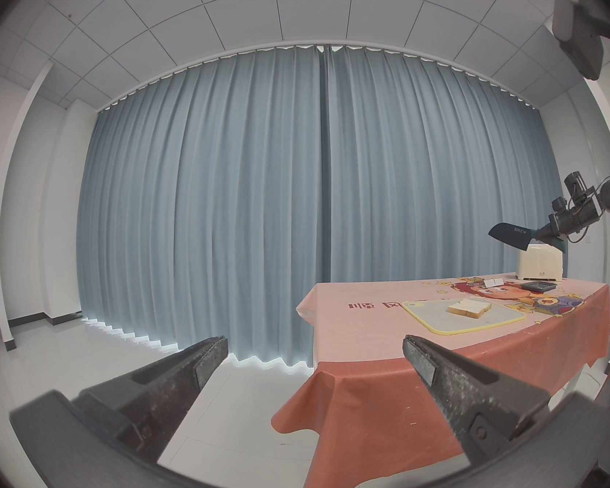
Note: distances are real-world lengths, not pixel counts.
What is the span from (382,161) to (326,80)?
2.833 feet

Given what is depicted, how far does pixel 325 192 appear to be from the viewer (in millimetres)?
1292

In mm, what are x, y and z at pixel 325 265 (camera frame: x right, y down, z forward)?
(139, 146, 1284)

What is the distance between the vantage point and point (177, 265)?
4.498ft

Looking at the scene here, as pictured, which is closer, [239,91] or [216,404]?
[216,404]

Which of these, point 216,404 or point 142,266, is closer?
point 216,404

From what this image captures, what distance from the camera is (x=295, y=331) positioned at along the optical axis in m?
1.309

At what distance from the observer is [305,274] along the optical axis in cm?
128.3

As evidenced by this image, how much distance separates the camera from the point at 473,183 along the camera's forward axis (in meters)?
1.215

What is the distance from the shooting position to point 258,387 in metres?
1.065

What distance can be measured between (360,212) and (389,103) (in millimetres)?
1015

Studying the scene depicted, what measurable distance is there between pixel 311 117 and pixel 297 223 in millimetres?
843

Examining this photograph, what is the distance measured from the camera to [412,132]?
4.132 feet

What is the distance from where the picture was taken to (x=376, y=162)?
4.210 feet

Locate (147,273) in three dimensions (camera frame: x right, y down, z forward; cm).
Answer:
(-140.5, 25.3, 138.0)

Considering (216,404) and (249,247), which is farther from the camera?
(249,247)

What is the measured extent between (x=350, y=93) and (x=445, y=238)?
4.550ft

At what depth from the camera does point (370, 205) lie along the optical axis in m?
1.273

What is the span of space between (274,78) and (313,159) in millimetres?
910

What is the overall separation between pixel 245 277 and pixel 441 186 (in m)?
1.660

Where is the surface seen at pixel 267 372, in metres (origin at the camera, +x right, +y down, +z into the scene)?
(-0.290, 0.969, 1.242)
